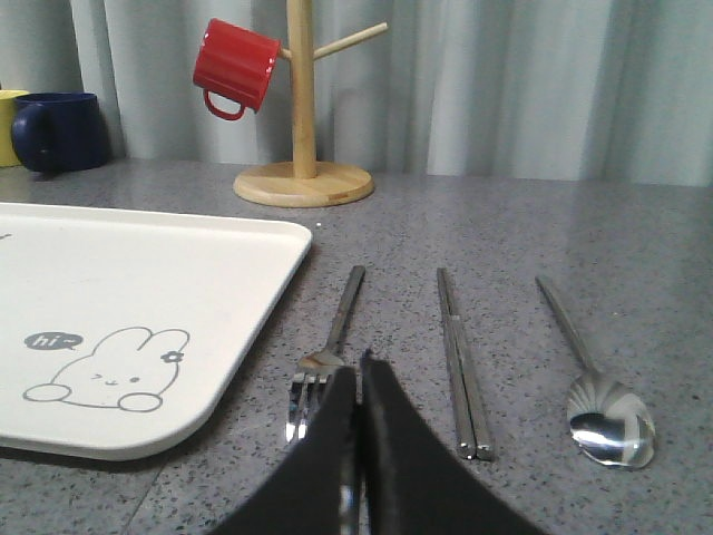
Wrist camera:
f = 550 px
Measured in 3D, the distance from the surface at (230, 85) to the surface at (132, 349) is 299 mm.
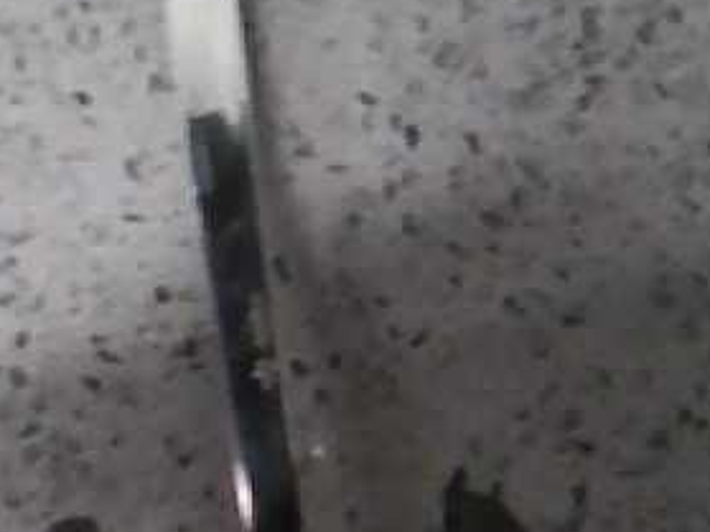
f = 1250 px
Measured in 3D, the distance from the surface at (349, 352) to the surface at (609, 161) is 37 mm.
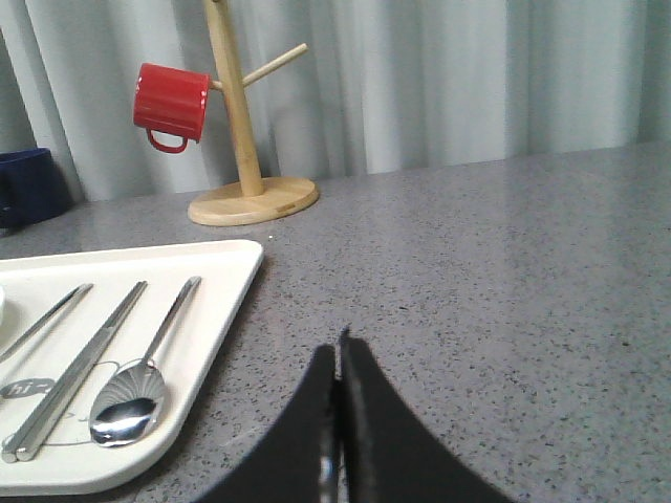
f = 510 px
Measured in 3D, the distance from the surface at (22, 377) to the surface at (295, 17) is 473 mm.
